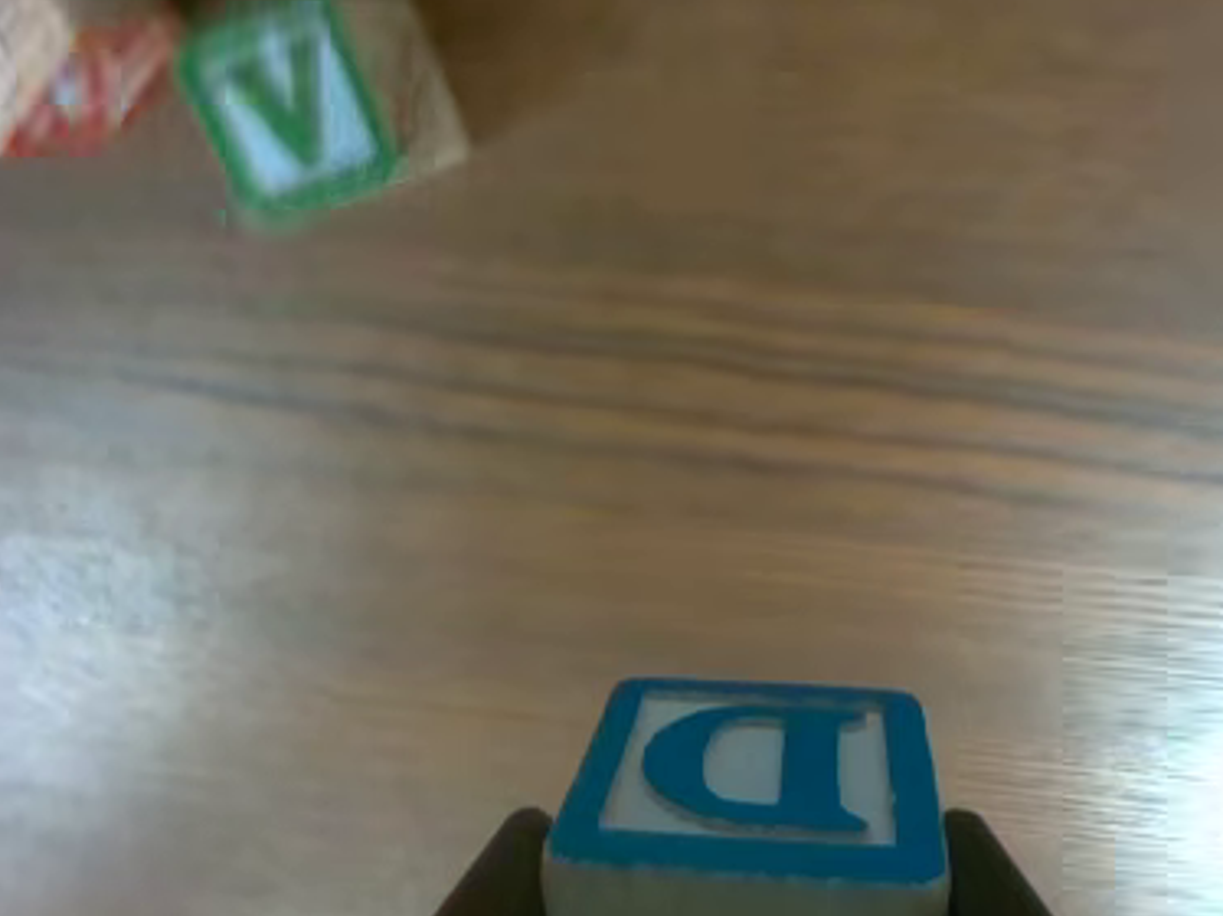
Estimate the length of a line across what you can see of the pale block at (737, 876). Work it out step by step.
True span ~ 3.0 cm
Edges: (544, 876), (946, 876)
Apparent span = 946 - 544 = 402 px
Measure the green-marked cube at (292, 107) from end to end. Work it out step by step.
True span ~ 4.0 cm
Edges: (210, 139), (433, 54)
Apparent span = sqrt((433 - 210)**2 + (139 - 54)**2) = 239 px
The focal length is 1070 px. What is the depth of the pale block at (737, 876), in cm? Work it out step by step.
Depth = focal length * true span / apparent span = 1070 * 3.0 / 402 = 8.0 cm
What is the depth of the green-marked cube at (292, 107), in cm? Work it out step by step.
Depth = focal length * true span / apparent span = 1070 * 4.0 / 239 = 17.9 cm
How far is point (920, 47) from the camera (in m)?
0.180
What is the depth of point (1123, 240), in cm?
18.8
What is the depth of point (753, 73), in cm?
18.4
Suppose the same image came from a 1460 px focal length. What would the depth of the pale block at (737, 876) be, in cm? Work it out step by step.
Depth = focal length * true span / apparent span = 1460 * 3.0 / 402 = 10.9 cm
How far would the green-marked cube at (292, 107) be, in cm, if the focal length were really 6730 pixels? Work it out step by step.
Depth = focal length * true span / apparent span = 6730 * 4.0 / 239 = 112.6 cm
